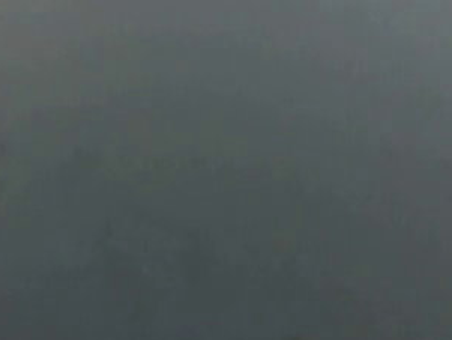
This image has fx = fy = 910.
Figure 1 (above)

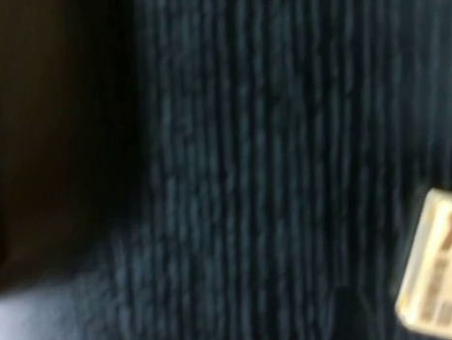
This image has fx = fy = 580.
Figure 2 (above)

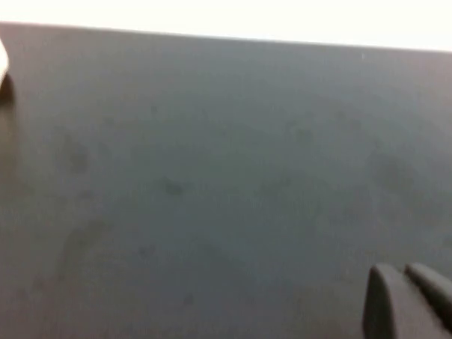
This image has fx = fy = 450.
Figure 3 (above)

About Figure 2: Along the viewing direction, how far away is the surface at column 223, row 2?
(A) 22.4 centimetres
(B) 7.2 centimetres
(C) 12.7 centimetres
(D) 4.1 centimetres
(C) 12.7 centimetres
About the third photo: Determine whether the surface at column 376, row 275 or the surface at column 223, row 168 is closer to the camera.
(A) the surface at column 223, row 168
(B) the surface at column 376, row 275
(B) the surface at column 376, row 275
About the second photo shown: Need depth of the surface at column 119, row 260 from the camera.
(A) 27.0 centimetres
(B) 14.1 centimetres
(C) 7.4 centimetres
(B) 14.1 centimetres
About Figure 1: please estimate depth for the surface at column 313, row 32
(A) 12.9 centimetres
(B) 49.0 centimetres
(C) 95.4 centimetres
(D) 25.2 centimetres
(B) 49.0 centimetres
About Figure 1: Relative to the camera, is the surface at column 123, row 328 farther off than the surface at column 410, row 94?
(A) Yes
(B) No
(B) No
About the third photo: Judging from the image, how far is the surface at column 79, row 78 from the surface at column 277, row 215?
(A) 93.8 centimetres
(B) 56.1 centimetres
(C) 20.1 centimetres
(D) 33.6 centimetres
(C) 20.1 centimetres
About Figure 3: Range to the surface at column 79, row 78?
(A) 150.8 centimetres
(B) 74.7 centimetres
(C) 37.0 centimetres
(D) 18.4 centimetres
(C) 37.0 centimetres
